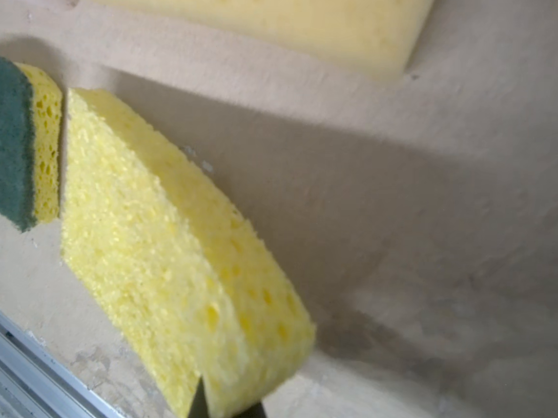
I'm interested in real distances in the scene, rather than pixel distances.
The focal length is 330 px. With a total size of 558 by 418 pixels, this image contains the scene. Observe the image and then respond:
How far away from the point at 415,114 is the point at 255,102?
0.162 feet

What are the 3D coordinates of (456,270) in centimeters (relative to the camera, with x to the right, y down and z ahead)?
(5.0, 1.6, 10.7)

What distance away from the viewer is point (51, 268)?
0.559ft

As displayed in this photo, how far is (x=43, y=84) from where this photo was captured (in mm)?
133

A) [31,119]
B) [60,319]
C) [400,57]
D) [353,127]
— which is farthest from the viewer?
[60,319]

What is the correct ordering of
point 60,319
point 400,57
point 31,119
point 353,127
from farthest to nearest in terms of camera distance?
1. point 60,319
2. point 31,119
3. point 353,127
4. point 400,57

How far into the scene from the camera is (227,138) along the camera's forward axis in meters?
0.119

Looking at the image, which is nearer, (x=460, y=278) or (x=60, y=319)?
(x=460, y=278)

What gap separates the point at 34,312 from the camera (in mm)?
185

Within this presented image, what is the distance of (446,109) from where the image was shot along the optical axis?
9.8 cm

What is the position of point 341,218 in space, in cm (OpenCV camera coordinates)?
(2.0, 0.3, 11.3)

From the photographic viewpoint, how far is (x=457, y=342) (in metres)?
0.111

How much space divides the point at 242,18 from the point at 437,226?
0.079 meters

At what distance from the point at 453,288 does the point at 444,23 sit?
0.069 meters

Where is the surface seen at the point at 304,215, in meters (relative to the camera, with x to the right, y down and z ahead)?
(0.008, 0.002, 0.117)

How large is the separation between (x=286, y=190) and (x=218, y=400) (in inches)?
2.55

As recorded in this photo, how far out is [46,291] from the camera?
0.578ft

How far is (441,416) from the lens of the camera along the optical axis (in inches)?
4.63

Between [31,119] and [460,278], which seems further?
[31,119]

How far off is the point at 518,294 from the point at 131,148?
4.73 inches

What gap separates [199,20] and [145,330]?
10.4 cm

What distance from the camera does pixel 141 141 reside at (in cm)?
10.7
